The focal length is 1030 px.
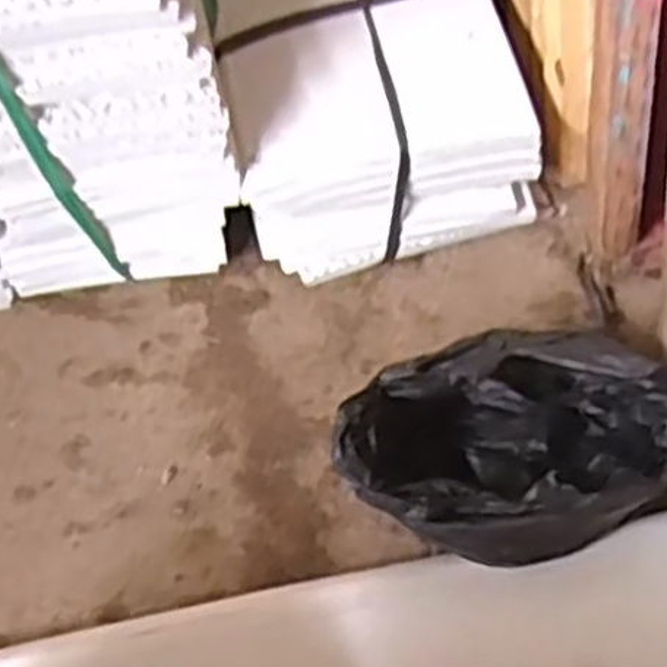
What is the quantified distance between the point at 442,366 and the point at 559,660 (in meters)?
0.182

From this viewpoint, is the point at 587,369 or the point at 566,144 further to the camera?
the point at 566,144

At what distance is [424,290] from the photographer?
734 mm

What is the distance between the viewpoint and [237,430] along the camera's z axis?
2.257 feet

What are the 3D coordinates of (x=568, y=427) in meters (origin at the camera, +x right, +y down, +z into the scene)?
(0.151, 0.061, 0.653)

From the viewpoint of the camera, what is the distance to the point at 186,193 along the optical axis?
2.225 ft

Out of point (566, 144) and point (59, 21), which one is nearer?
point (59, 21)

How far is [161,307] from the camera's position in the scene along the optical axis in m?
0.733

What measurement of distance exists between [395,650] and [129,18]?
37.9 centimetres

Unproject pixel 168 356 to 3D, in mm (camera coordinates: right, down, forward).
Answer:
(-113, 16, 714)

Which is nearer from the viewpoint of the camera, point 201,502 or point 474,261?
point 201,502

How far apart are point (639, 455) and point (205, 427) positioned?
0.930 ft

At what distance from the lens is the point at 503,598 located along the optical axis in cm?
58.2

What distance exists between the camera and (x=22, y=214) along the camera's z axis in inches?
26.17

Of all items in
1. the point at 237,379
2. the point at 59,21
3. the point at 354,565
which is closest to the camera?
the point at 59,21

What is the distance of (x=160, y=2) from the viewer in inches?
22.58

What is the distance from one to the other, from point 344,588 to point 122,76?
1.061 ft

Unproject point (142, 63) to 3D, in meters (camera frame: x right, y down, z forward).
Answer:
(-0.107, -0.151, 0.602)

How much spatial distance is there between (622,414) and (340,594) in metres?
0.216

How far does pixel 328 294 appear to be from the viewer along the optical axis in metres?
0.737

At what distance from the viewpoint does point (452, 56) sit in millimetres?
705

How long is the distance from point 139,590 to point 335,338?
21.5cm

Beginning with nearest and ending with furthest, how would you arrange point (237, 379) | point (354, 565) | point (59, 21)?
point (59, 21) → point (354, 565) → point (237, 379)
